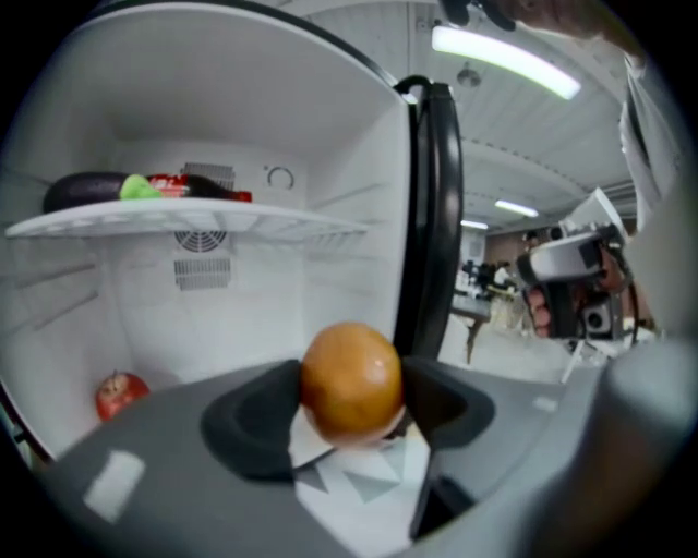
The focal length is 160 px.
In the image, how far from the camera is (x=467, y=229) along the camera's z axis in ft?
16.256

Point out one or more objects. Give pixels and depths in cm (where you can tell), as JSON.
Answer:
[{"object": "white shelf", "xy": [241, 226]}, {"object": "orange", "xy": [351, 383], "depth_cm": 7.1}, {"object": "dark eggplant", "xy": [82, 191]}, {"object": "red apple", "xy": [121, 396]}, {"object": "cola bottle", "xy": [202, 189]}]

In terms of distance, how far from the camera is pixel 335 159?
208 millimetres

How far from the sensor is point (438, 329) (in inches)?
5.94

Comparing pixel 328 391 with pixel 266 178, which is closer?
pixel 328 391

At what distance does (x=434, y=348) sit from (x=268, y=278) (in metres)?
0.269

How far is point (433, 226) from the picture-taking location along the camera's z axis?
0.138 meters

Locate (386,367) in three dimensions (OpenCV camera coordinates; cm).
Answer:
(1.8, 4.5, 7.6)

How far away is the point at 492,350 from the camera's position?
219.9cm

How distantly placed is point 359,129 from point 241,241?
23.7 cm

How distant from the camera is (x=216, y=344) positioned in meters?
0.225

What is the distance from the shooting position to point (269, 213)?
108mm

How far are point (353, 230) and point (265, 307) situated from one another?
21.1cm

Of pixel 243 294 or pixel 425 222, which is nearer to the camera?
pixel 425 222

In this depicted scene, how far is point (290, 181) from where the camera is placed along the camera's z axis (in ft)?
0.847

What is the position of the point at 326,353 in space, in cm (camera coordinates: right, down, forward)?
(-1.2, 4.0, 8.2)

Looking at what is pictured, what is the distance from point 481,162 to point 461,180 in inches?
137.69

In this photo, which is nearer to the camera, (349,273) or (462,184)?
(462,184)
